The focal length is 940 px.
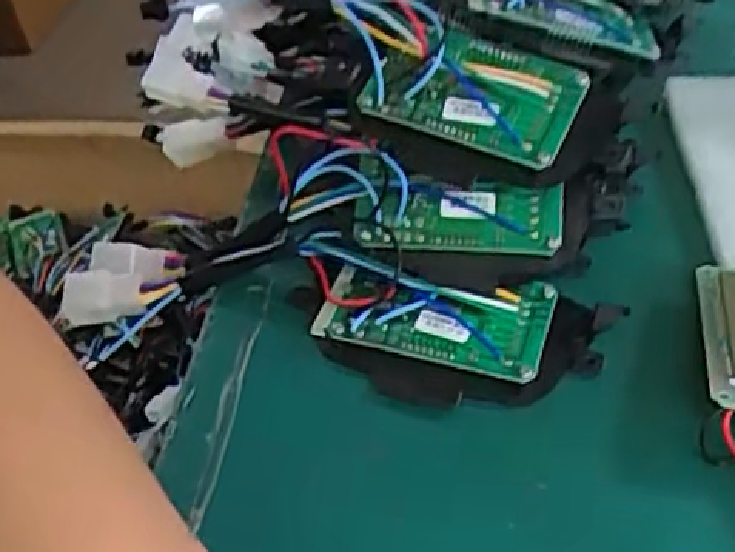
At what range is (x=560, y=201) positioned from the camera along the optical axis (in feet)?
1.107

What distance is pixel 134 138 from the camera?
915 millimetres

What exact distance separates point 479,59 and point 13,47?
2.525 metres

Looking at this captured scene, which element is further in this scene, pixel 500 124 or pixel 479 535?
pixel 500 124

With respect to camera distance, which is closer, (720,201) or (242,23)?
(720,201)

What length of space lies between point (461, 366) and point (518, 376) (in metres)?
0.020

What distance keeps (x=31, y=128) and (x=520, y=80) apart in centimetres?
80.7

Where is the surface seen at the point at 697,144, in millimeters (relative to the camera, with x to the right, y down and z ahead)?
(139, -56, 394)

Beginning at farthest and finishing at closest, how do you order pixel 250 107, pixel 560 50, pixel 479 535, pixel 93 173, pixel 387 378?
pixel 93 173, pixel 250 107, pixel 560 50, pixel 387 378, pixel 479 535

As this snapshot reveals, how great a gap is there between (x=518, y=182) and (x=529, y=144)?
0.050ft

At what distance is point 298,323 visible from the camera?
0.349 m

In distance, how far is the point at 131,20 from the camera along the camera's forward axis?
7.199ft

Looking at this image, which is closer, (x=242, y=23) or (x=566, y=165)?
(x=566, y=165)

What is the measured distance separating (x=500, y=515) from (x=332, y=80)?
0.200 m

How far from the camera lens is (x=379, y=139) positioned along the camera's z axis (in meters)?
0.358

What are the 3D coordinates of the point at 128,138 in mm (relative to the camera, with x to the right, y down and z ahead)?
(-236, -136, 939)

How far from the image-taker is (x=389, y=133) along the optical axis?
35.4 centimetres

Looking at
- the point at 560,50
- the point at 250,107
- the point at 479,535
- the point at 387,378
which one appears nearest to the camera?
the point at 479,535

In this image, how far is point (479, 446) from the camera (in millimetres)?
315

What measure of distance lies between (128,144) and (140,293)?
1.999 ft

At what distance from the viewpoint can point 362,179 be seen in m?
0.349

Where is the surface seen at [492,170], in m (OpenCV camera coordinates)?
(0.045, -0.038, 0.342)

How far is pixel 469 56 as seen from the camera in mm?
365
